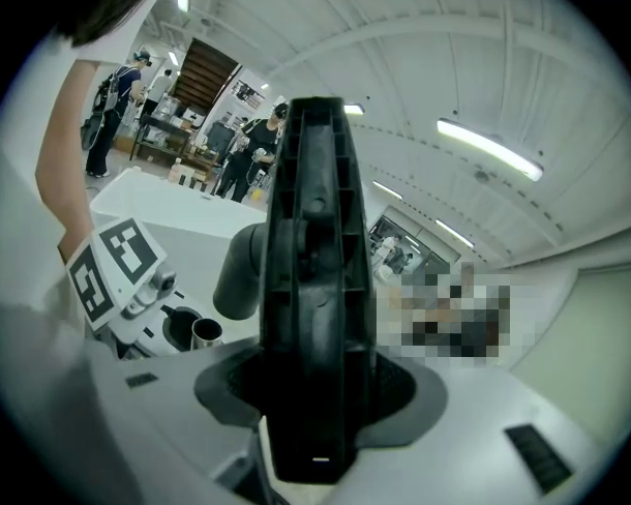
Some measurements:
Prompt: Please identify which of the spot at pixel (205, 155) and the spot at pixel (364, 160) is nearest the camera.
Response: Should be the spot at pixel (205, 155).

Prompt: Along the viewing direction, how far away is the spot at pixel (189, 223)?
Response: Roughly 0.79 metres from the viewpoint.

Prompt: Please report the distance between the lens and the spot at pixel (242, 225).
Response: Somewhere near 1.20 metres.

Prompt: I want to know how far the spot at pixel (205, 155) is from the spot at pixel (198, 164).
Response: It comes to 0.25 metres.

